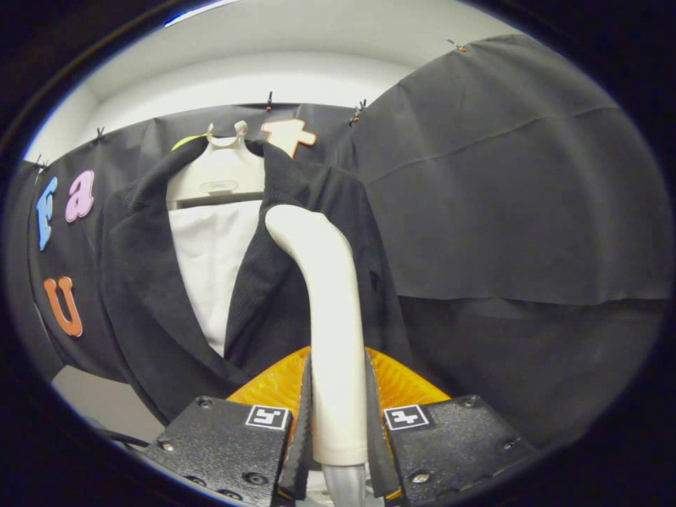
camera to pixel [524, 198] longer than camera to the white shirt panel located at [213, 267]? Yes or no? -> Yes
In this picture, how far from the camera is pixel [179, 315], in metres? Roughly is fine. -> ~0.18 m
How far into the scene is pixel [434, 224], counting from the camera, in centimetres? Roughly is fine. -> ~49 cm
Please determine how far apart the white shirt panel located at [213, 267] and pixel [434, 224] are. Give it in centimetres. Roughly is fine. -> ~46 cm
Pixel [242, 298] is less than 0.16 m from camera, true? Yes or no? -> No
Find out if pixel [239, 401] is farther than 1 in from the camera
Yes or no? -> Yes
